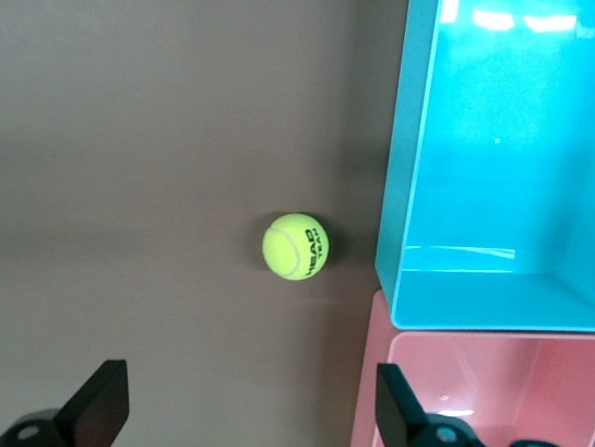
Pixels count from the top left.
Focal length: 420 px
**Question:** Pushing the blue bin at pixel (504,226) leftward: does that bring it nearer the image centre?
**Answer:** yes

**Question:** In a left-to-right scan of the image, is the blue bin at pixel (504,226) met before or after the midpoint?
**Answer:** after

